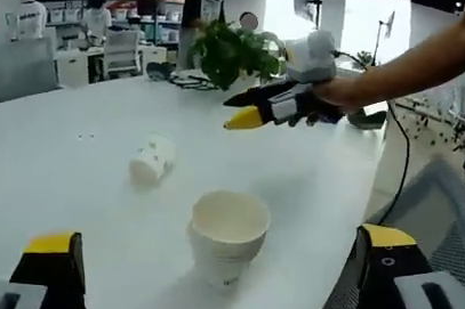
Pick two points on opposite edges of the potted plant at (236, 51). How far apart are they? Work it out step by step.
Actual size ≈ 27.2 cm
Opposite edges: (203, 71), (264, 35)
Apparent size = √((264 − 203)² + (71 − 35)²) = 71 px
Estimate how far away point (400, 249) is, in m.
0.067
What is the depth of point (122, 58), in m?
2.893
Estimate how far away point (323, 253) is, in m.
0.278
